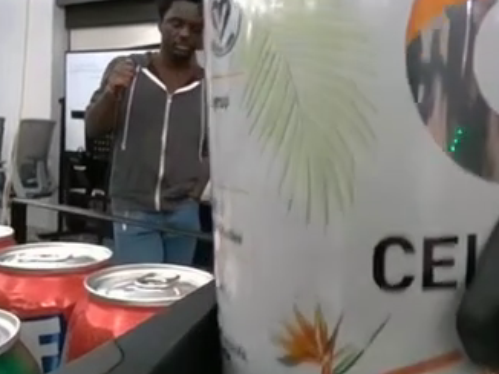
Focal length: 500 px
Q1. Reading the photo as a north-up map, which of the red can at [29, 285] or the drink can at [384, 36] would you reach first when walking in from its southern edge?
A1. the red can

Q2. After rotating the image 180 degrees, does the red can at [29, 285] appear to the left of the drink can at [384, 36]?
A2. no

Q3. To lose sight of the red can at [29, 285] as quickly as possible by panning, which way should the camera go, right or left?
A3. right

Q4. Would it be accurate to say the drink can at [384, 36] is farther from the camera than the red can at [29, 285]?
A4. no

